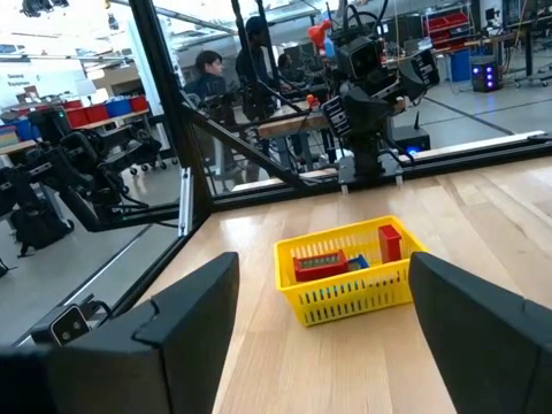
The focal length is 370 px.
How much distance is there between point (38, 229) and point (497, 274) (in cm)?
321.0

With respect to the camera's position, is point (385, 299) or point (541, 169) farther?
point (541, 169)

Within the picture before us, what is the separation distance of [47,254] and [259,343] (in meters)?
3.16

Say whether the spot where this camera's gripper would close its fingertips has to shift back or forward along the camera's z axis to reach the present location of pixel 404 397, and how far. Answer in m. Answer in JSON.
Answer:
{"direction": "forward", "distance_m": 0.172}

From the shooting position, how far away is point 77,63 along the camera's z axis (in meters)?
4.41

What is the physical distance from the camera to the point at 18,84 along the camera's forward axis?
13.411 ft

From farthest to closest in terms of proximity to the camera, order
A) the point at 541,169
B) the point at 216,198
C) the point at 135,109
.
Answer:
1. the point at 135,109
2. the point at 216,198
3. the point at 541,169

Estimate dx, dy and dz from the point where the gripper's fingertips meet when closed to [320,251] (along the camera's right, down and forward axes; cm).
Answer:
(4.0, 3.7, 35.8)

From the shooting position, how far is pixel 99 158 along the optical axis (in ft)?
2.32

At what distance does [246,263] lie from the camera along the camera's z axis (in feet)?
1.84

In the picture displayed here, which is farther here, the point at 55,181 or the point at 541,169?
the point at 55,181

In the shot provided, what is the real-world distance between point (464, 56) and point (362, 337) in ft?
18.74

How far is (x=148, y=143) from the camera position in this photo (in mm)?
873

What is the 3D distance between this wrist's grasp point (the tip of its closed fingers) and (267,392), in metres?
0.26

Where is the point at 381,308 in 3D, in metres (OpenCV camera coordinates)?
(0.110, 0.106, 0.383)

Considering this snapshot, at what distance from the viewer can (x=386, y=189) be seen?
2.320ft

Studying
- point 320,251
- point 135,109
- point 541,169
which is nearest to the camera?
point 320,251

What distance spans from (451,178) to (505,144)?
166 mm

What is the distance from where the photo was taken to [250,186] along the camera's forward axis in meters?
0.90

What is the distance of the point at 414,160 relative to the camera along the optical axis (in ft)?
2.51

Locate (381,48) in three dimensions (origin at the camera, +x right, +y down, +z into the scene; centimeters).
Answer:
(16.0, -24.0, 55.6)

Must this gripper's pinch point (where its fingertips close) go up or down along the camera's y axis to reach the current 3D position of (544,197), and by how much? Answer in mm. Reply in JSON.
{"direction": "up", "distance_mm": 32}

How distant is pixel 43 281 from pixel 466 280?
292.7 cm

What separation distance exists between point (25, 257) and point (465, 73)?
18.272 feet

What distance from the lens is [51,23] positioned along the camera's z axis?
415.0 cm

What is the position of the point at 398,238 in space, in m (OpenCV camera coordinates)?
(0.134, 0.034, 0.401)

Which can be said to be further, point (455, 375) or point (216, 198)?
point (216, 198)
